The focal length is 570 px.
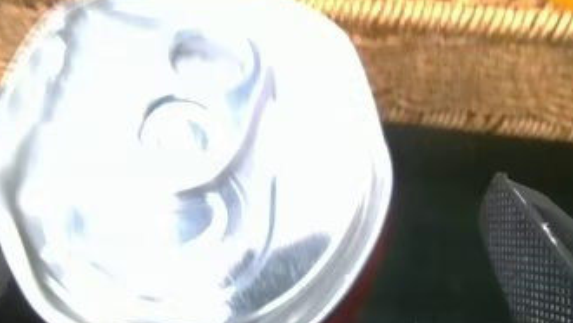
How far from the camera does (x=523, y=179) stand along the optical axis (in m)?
0.228

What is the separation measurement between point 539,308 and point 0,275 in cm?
9.5

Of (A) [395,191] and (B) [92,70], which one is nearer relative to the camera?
(B) [92,70]

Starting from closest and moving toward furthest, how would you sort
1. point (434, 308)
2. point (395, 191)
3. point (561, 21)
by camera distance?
point (561, 21)
point (434, 308)
point (395, 191)

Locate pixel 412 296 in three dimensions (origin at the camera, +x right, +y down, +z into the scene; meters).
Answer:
(0.046, 0.049, 0.207)

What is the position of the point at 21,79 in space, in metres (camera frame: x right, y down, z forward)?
(-0.043, -0.013, 0.090)

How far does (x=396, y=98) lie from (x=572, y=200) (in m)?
0.077

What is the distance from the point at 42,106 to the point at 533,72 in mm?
166

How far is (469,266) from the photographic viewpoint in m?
0.212

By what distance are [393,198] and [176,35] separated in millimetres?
147

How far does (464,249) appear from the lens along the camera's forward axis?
21.5 cm

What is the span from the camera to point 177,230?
0.274ft

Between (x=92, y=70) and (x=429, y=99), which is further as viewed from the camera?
(x=429, y=99)

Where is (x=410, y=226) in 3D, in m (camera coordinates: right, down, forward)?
(0.047, 0.025, 0.219)

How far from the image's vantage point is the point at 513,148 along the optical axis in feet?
0.769

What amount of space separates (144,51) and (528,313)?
3.35 inches

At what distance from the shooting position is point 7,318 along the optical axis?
0.087 metres

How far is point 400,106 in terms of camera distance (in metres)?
0.228

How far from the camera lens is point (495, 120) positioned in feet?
0.753

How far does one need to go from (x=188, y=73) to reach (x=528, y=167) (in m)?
0.176

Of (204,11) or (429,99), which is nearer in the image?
(204,11)

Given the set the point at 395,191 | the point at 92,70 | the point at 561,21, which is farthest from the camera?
the point at 395,191

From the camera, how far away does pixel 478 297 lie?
0.679 feet
